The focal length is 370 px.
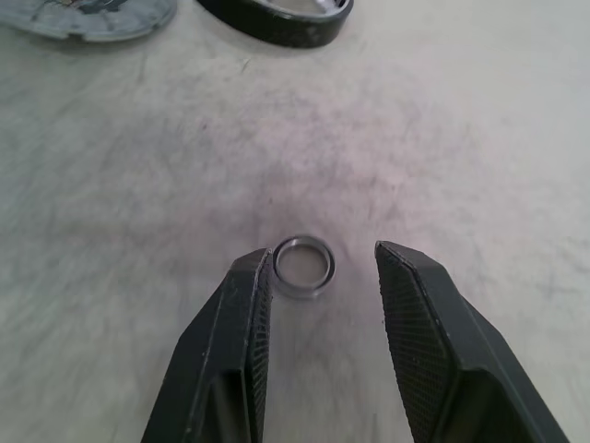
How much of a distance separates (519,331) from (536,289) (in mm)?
19

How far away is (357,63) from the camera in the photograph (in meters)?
0.181

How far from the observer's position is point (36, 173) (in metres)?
0.125

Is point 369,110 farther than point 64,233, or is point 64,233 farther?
point 369,110

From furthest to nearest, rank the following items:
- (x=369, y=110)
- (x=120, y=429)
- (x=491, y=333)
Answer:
(x=369, y=110) > (x=120, y=429) > (x=491, y=333)

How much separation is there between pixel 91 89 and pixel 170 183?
57 mm

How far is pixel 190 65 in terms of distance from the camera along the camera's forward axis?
0.165m

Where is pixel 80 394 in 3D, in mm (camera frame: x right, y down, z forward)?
(-55, 45, 94)

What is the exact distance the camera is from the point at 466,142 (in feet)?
0.528

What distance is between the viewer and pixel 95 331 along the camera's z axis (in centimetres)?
10.2

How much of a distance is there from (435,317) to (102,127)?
0.134 m

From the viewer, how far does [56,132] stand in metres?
0.134

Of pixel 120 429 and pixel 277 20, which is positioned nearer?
pixel 120 429

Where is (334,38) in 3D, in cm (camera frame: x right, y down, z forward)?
(2.2, -9.6, 18.8)

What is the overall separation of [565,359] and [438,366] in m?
0.085

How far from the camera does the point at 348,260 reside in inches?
4.89

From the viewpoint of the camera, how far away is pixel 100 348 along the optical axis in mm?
100

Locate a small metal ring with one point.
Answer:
(302,266)
